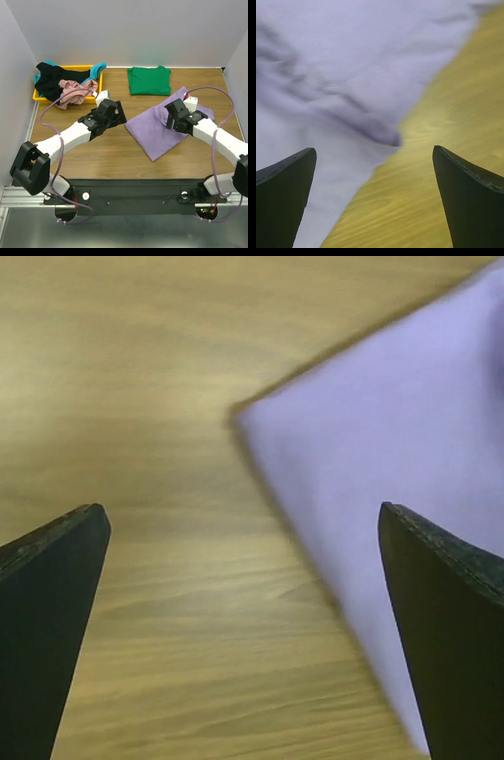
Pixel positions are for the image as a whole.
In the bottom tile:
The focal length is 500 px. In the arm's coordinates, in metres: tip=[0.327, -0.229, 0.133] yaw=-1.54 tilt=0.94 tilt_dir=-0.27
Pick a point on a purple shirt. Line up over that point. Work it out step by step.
Purple shirt: at (463, 466)
Going straight down, the gripper lands at: (166, 490)
Offset right in the picture ≈ 0.194 m
Offset up in the picture ≈ 0.010 m
Picture right, in the arm's axes = (cos(yaw), sin(yaw)) = (cos(-1.54), sin(-1.54)) = (0.031, -1.000)
Picture up, in the arm's axes = (-sin(yaw), cos(yaw)) = (1.000, 0.031)
Move = offset right · picture right + offset up · picture up = 0.194 · (0.031, -1.000) + 0.010 · (1.000, 0.031) = (0.016, -0.194) m
Goal = tip + move = (0.327, -0.229) + (0.016, -0.194) = (0.343, -0.423) m
Length of the move = √(0.016² + (-0.194)²) = 0.195 m
Lined up before moving (within 0.02 m)? 0.195 ≥ 0.02, so no
